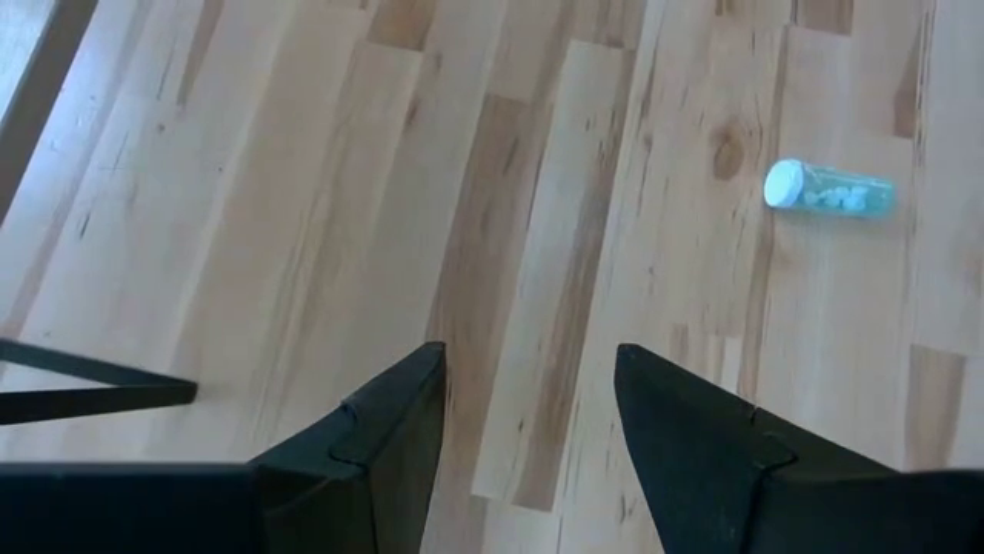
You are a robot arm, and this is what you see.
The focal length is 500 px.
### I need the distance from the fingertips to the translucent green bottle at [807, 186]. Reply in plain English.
That's about 24.2 centimetres.

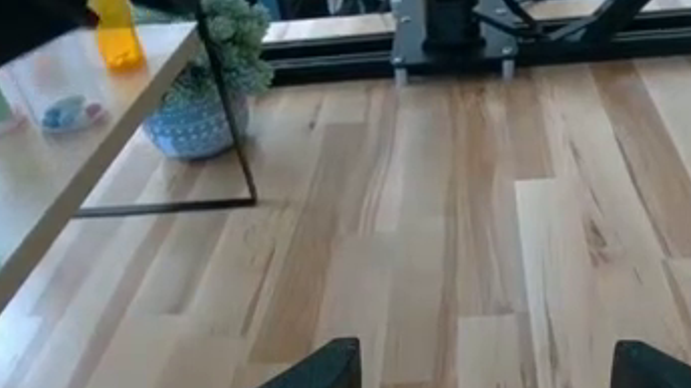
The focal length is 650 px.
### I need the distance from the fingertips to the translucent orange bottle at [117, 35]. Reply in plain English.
That's about 35.2 centimetres.

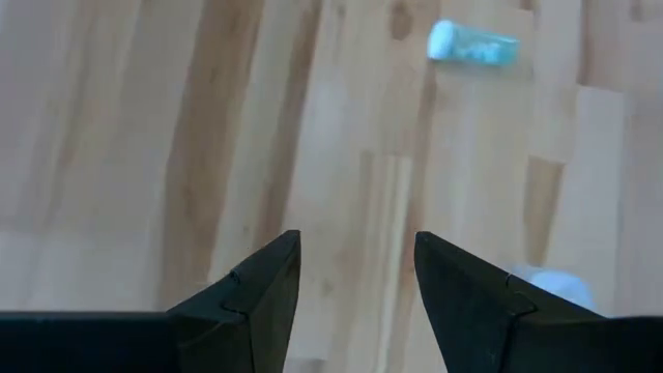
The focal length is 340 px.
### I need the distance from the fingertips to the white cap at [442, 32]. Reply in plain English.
That's about 20.6 centimetres.

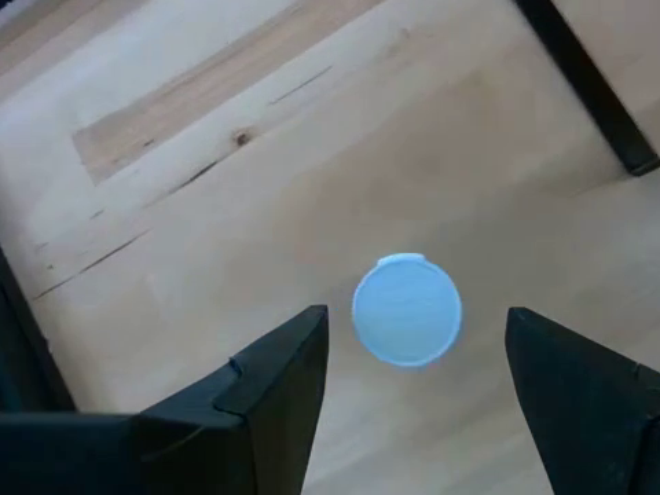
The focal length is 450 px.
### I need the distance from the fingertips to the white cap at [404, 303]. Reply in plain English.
That's about 0.8 centimetres.

